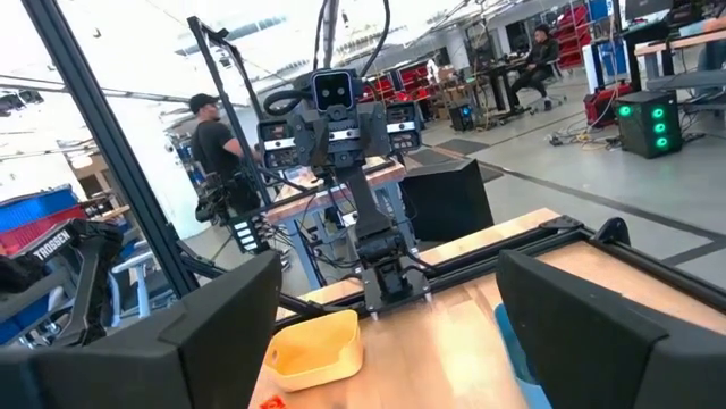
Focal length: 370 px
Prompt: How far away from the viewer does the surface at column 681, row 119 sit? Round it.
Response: roughly 3.3 m

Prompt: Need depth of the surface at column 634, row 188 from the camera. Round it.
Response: roughly 2.6 m

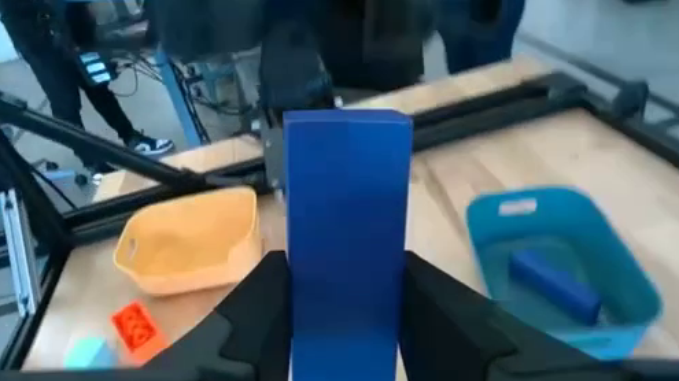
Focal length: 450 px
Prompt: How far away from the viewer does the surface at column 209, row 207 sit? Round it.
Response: roughly 0.5 m

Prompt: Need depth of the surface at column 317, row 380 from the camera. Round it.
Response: roughly 0.1 m

